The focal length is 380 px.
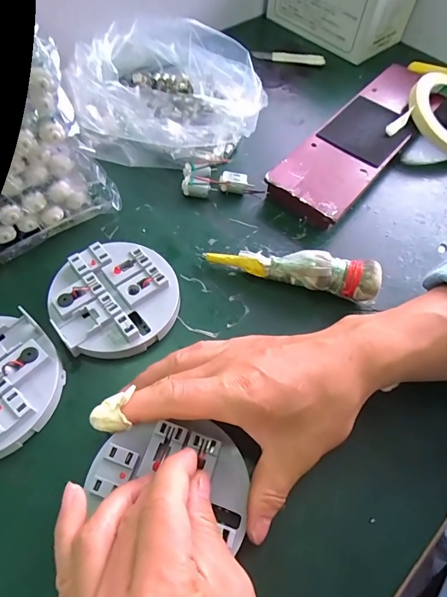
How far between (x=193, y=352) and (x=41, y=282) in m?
0.18

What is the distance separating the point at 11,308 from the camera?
341mm

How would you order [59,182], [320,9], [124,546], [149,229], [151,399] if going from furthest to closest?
[320,9] → [149,229] → [59,182] → [151,399] → [124,546]

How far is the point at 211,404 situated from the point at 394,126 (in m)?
0.37

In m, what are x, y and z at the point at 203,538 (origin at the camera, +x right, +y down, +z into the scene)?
(-0.011, 0.125, 0.196)

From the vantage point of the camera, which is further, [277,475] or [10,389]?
[10,389]

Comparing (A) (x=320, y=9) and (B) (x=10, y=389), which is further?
(A) (x=320, y=9)

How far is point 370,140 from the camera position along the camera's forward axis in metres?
0.40

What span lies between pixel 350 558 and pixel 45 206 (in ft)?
1.35

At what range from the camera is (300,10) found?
1.802ft

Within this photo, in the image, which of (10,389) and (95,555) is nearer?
(95,555)

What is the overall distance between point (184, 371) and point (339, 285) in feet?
0.50

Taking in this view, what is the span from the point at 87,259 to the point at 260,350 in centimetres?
16.8

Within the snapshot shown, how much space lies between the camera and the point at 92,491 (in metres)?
0.23

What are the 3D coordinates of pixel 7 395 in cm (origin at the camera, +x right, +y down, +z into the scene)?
(-14.7, 6.6, 25.5)

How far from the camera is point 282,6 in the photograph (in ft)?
1.85

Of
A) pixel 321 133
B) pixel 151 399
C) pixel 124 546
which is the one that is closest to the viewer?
pixel 124 546

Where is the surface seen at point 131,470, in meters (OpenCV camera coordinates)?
(-0.058, 0.108, 0.236)

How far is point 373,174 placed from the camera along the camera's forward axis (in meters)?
0.38

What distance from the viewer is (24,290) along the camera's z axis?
0.35 meters

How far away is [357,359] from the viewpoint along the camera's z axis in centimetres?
23.7

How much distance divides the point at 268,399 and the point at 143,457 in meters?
0.09

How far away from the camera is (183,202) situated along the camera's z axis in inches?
15.29
